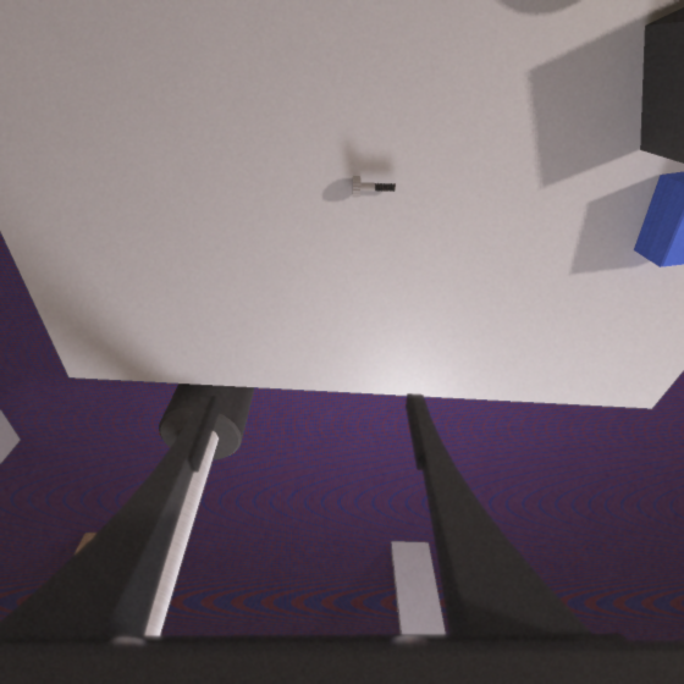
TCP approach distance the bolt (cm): 20.8
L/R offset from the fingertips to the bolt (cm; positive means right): 2.8
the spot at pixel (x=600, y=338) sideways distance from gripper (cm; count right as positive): 26.0
